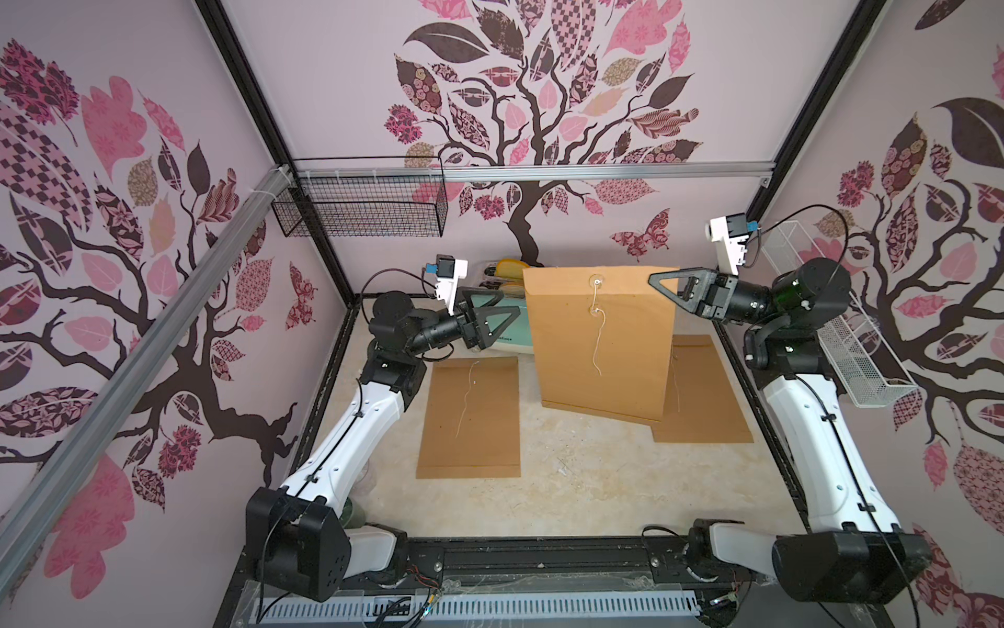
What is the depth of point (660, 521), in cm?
80.9
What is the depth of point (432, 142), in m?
0.90
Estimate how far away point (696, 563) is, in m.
0.68
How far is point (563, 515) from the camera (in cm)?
81.8
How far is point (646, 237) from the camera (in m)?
1.12
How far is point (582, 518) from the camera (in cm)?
81.1
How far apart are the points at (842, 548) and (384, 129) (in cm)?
104.5
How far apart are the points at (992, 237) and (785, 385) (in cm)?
39.7
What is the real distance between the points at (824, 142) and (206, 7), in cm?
126.2
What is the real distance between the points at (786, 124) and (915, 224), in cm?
39.3
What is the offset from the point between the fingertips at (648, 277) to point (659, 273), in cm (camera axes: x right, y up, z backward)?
1.3, 0.5, 0.9
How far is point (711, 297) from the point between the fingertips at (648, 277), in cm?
9.2
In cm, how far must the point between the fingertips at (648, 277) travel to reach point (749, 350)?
16.9
